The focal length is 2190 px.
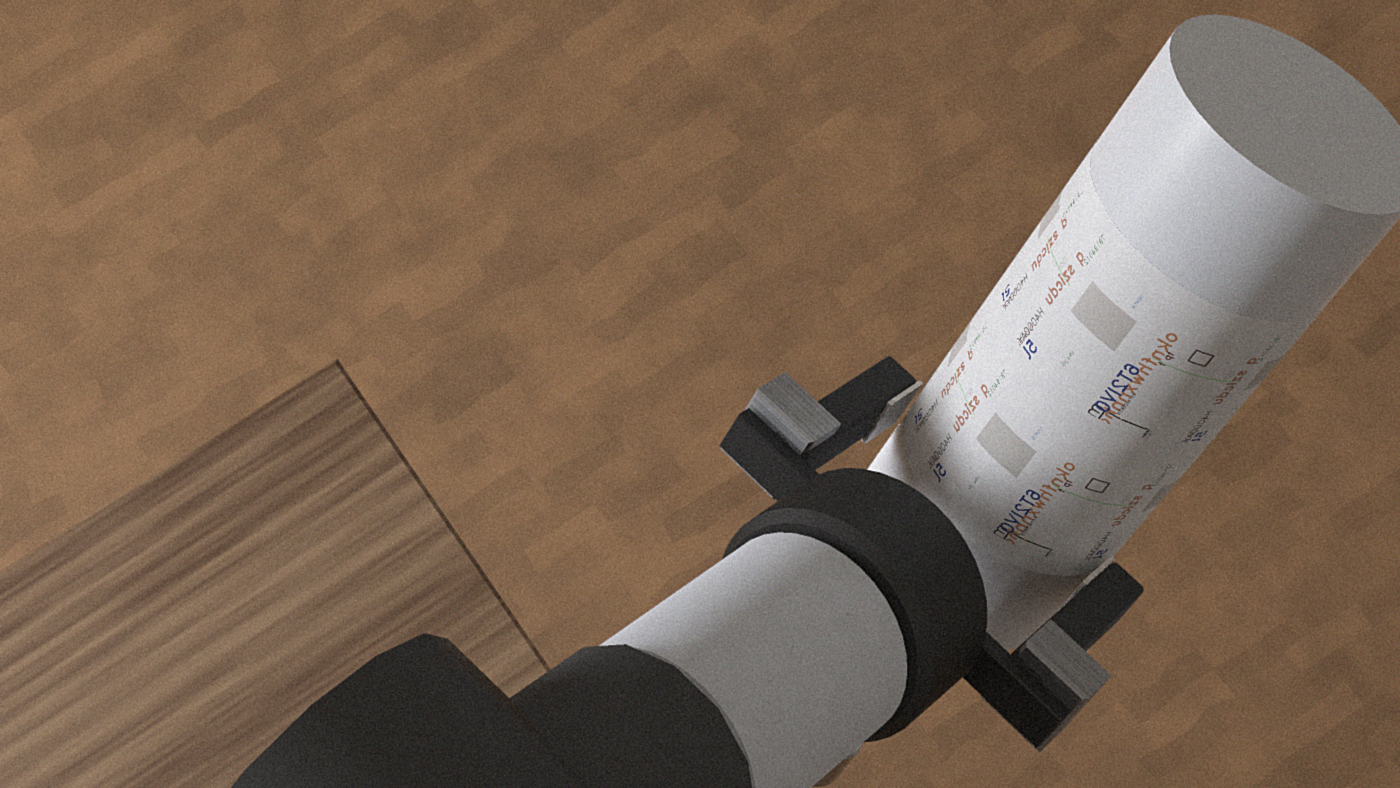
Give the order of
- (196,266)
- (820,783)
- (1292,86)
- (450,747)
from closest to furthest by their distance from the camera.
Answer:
(450,747)
(1292,86)
(820,783)
(196,266)

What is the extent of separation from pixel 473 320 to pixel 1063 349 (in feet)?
4.573

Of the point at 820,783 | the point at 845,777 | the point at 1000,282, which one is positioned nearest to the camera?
the point at 1000,282

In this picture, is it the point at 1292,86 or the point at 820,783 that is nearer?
the point at 1292,86

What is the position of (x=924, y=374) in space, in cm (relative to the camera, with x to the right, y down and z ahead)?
(19.8, -1.7, 193.4)

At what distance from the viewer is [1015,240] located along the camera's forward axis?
1978 millimetres

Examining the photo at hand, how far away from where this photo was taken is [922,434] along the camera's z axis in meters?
0.646

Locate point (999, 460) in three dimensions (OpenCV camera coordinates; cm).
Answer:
(8.5, 1.9, 62.1)

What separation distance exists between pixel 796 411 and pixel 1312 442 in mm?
1381

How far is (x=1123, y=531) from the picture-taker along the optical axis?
2.094 feet

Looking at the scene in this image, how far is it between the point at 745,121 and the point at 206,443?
114.2cm

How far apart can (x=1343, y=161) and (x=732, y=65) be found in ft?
4.937

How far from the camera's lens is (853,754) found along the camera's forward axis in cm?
74.9

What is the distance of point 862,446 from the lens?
6.272ft

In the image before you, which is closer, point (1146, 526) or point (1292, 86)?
point (1292, 86)

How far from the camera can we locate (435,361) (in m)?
1.942

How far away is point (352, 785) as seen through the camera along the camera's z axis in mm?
452

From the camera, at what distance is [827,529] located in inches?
22.58

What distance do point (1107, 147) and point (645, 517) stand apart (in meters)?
1.329

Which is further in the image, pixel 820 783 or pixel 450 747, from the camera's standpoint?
pixel 820 783

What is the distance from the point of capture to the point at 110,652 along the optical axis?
2.988 feet

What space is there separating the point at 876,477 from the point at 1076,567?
3.35 inches

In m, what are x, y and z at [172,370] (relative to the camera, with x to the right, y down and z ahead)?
(-0.467, -0.021, 1.941)
